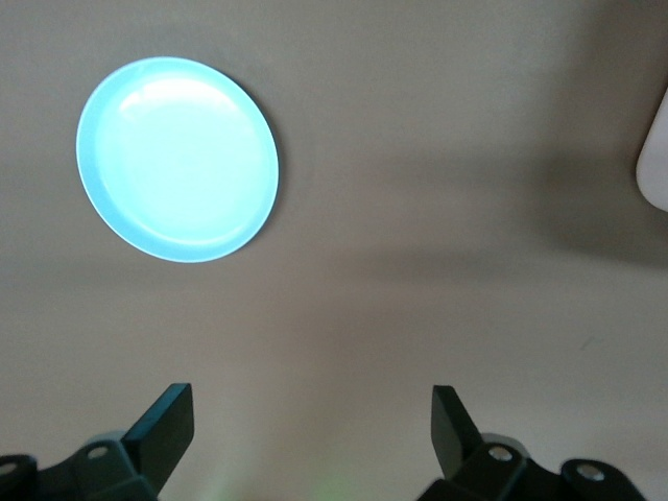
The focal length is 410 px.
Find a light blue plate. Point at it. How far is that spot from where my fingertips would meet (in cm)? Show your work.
Where the fingertips would meet: pixel (312, 407), depth ≈ 16.4 cm
Light blue plate: pixel (177, 157), depth ≈ 38.2 cm
Ahead = object depth - fingertip depth = 38.2 - 16.4 = 21.8 cm
Right of the fingertips ≈ -14.1 cm
Down from the fingertips ≈ -15.5 cm
Straight-line distance = sqrt(ahead^2 + right^2 + down^2) = sqrt(21.8^2 + (-14.1)^2 + (-15.5)^2) = 30.2 cm
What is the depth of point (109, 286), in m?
0.433
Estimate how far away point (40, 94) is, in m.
0.369
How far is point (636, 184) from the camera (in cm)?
39.2
